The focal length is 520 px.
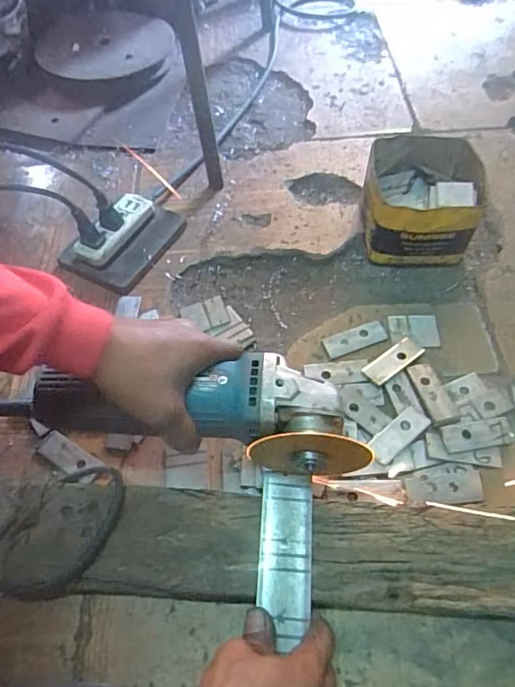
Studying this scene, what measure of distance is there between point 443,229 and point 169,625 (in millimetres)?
463

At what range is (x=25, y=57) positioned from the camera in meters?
0.82

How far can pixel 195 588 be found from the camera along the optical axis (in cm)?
39.3

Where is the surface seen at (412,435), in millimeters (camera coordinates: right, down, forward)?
(143, 84, 476)

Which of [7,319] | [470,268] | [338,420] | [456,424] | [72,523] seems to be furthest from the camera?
[470,268]

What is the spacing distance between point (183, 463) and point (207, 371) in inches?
5.04

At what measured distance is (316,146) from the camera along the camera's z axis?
73.3 cm

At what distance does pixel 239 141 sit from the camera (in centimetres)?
76.7

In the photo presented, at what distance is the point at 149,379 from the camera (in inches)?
14.09

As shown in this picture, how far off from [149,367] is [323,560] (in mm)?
198

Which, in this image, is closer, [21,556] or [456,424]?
[21,556]

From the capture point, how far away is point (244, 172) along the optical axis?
0.71 meters

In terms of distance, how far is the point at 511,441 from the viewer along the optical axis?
1.554 feet

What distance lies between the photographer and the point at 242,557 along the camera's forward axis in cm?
39.7

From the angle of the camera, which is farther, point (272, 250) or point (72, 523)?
point (272, 250)

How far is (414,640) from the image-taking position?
0.40 m

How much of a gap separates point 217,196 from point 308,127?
196mm

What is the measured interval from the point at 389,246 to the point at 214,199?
23.8 centimetres

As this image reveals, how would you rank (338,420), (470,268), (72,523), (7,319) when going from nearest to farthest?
(7,319) < (338,420) < (72,523) < (470,268)

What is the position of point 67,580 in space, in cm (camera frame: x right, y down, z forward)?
(-14.8, 18.5, 40.4)

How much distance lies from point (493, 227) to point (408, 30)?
0.50 metres

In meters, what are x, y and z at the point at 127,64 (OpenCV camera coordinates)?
(-0.200, -0.429, 0.797)
